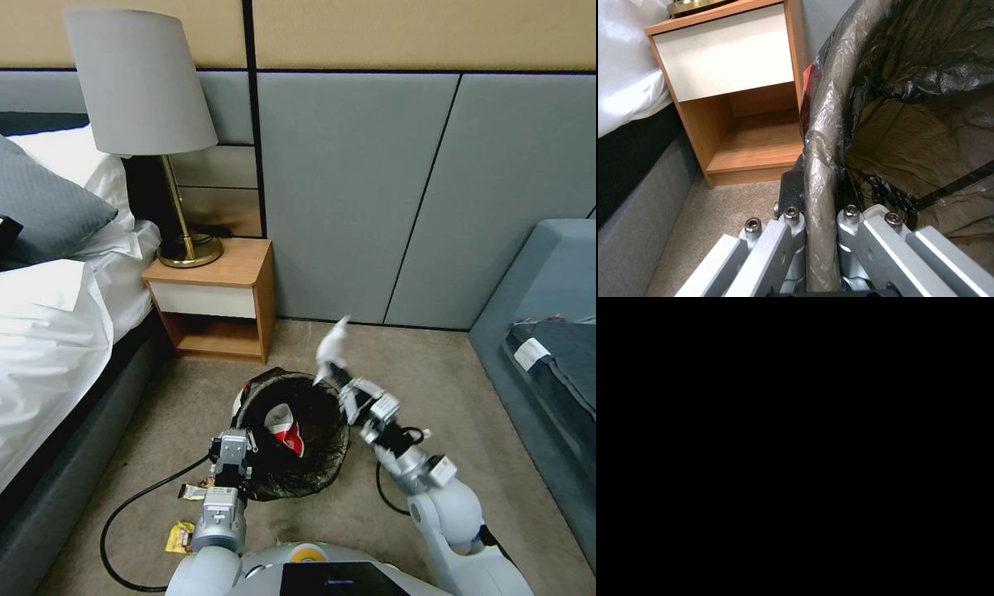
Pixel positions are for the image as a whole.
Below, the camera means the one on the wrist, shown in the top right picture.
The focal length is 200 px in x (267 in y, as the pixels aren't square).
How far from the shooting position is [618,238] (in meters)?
0.45

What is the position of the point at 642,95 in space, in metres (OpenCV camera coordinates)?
(-0.396, -0.109, 0.517)

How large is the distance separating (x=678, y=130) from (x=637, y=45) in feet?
0.70

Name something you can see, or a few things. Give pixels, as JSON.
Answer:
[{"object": "bin", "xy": [823, 136]}]

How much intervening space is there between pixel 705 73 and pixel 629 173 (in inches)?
10.46

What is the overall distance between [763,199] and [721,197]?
0.511 feet

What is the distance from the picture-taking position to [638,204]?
506 millimetres

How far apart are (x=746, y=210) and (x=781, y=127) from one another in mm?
285

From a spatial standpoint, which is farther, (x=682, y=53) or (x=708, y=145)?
(x=708, y=145)

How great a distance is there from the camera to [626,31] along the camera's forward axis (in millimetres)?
497

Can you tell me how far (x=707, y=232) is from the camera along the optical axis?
0.62 meters

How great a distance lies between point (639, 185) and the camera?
520 millimetres

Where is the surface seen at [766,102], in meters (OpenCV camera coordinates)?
(-0.128, -0.163, 0.892)

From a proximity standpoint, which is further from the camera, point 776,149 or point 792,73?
point 776,149

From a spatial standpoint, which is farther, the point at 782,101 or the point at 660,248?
the point at 782,101

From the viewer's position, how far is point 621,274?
1.474 ft

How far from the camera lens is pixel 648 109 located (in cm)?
53.4

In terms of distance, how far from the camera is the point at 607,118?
437mm
